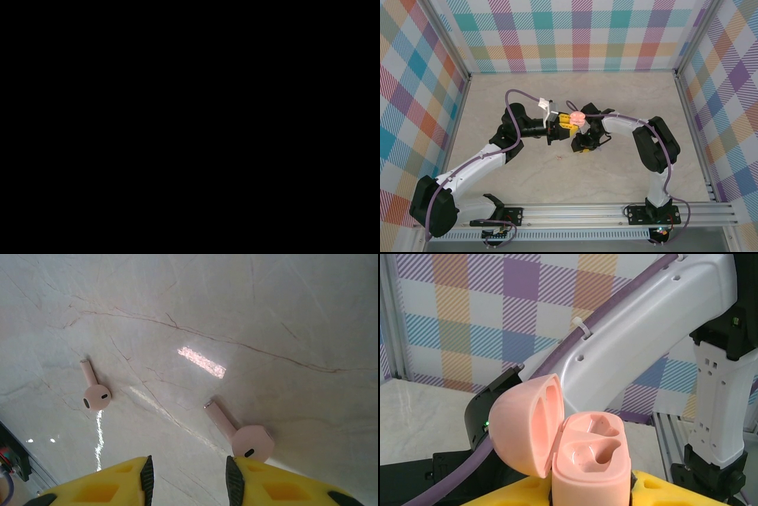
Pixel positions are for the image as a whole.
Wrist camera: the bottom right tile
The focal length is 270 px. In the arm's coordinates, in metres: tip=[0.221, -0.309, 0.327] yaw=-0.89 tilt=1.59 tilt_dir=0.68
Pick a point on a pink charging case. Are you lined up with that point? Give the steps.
Pink charging case: at (590, 484)
Where the gripper would land if lowered straight down: (591, 487)
Offset right in the picture ≈ -0.004 m
Offset up in the picture ≈ -0.024 m
Picture right, in the arm's axes = (cos(yaw), sin(yaw)) = (cos(-0.89), sin(-0.89)) = (0.629, -0.777)
Picture up, in the arm's axes = (-sin(yaw), cos(yaw)) = (0.777, 0.629)
Move = offset right × picture right + offset up × picture up = -0.004 × (0.629, -0.777) + (-0.024) × (0.777, 0.629) = (-0.021, -0.012) m
Goal = tip + move = (0.221, -0.309) + (-0.021, -0.012) = (0.200, -0.321) m
Distance to move = √((-0.021)² + (-0.012)²) = 0.024 m
Lined up (within 0.02 m)? 0.024 ≥ 0.02, so no
